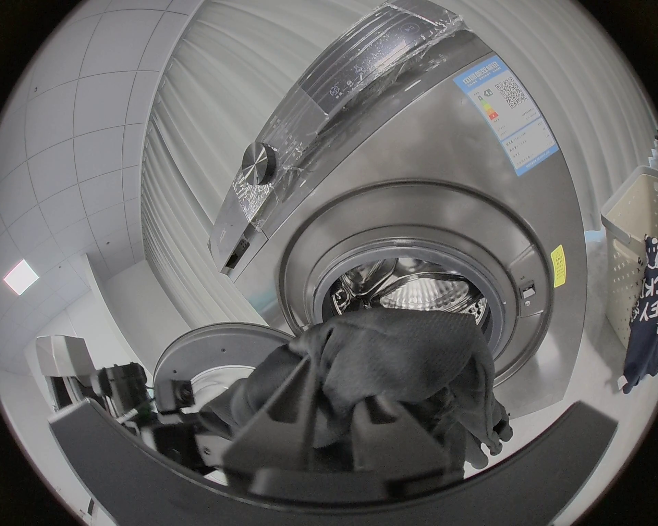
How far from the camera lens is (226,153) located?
83.8 centimetres

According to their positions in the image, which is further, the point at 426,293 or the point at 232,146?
the point at 232,146

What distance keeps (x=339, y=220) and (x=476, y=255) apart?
0.562 ft

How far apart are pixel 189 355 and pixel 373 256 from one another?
1.279 ft

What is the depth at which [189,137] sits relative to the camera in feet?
2.98

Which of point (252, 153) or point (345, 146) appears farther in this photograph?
point (252, 153)

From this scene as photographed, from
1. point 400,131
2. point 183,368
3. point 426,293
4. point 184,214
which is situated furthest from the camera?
point 184,214

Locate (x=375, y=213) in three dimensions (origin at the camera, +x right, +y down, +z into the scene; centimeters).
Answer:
(5.3, -5.8, 20.1)

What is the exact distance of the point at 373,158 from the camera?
0.16m

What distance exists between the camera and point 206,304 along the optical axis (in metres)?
1.86

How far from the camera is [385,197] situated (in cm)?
18.5

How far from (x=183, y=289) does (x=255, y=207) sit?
2793 mm

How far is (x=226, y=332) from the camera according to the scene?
12.09 inches

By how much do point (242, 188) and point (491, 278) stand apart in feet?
1.21

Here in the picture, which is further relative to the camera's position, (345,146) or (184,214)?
(184,214)

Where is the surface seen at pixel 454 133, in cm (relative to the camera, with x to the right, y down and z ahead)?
(11.5, -12.0, 12.0)

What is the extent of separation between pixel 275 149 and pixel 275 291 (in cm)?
24.7

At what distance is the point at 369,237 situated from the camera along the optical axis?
22.0 cm

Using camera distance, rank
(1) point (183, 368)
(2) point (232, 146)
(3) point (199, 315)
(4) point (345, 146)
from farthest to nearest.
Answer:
(3) point (199, 315) > (2) point (232, 146) > (1) point (183, 368) > (4) point (345, 146)

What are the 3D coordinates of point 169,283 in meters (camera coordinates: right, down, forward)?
(-2.813, 0.356, 2.452)

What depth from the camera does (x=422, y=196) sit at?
0.550ft

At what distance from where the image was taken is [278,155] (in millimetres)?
200

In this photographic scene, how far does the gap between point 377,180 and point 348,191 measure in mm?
35
